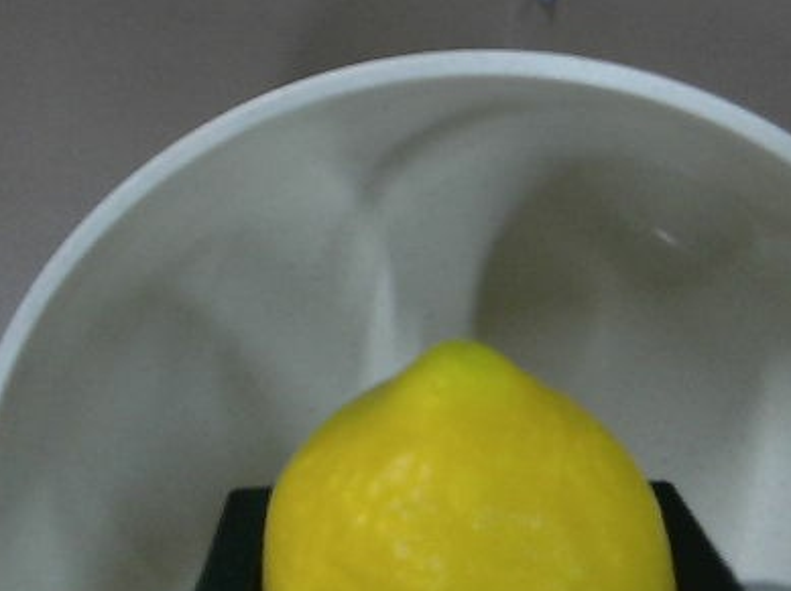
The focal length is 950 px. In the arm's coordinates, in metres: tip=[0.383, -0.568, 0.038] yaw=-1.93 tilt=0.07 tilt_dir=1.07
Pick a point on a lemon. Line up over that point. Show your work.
Lemon: pixel (470, 516)
Going straight down, the gripper lands at: (447, 436)
Offset right in the picture: about 0.003 m
Offset up in the picture: about 0.020 m (as if seen from straight overhead; perspective puts the point's pixel below the landing spot)
Picture right, in the arm's axes = (cos(yaw), sin(yaw)) = (cos(-1.93), sin(-1.93)) = (-0.352, -0.936)
Picture up, in the arm's axes = (-sin(yaw), cos(yaw)) = (0.936, -0.352)
Move = offset right * picture right + offset up * picture up = 0.003 * (-0.352, -0.936) + 0.020 * (0.936, -0.352) = (0.018, -0.010) m
Goal = tip + move = (0.383, -0.568) + (0.018, -0.010) = (0.401, -0.578) m
Length of the move = sqrt(0.018^2 + (-0.010)^2) = 0.021 m
Already lined up (within 0.02 m)? 0.021 >= 0.02, so no
